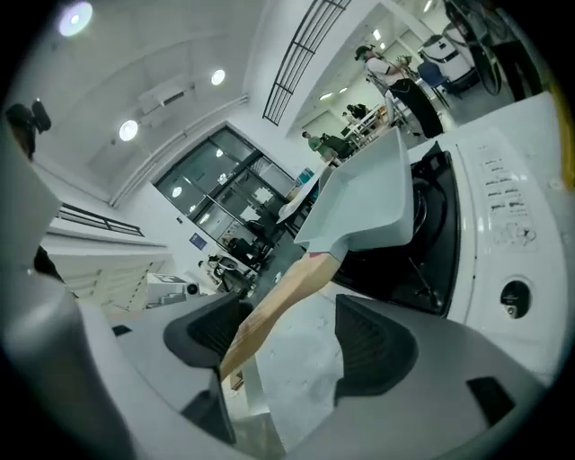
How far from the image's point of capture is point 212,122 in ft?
13.572

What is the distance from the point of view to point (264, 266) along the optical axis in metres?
4.014

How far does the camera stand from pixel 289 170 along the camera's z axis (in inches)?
195.07

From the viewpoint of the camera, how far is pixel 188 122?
347.0 centimetres

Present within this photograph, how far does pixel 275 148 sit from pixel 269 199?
2.134 metres

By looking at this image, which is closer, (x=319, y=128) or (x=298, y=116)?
(x=298, y=116)

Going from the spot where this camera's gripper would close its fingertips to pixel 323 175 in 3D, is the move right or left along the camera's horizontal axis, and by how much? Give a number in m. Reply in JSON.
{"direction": "right", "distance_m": 0.359}

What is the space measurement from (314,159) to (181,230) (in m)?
5.691

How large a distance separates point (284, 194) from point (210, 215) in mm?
2694

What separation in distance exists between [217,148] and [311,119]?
188.82 inches

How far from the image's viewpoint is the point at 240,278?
141.98 inches

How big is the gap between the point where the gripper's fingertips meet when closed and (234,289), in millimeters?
4083

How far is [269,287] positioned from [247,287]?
1270 mm

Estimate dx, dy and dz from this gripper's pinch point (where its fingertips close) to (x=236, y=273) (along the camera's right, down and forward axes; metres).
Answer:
(-1.368, 1.223, 3.492)

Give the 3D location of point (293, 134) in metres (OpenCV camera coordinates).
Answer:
(0.343, -4.155, 5.293)

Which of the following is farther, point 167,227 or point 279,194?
point 279,194

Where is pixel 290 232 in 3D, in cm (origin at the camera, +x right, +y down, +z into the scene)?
(7.5, 5.8, 200.6)

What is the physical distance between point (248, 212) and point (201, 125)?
3.818 m

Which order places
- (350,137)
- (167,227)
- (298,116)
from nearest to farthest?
1. (350,137)
2. (167,227)
3. (298,116)

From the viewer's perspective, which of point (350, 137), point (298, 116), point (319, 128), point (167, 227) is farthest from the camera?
point (319, 128)

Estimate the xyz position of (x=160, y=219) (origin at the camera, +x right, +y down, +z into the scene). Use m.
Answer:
(-3.804, -0.263, 3.260)

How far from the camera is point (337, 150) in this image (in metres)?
2.878

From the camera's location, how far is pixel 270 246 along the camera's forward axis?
14.797 ft

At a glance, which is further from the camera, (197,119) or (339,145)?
(197,119)

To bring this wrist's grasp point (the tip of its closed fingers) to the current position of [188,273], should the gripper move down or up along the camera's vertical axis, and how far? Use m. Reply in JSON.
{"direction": "down", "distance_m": 1.206}

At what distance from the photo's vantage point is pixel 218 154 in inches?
176.71

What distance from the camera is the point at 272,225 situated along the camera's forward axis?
4659mm
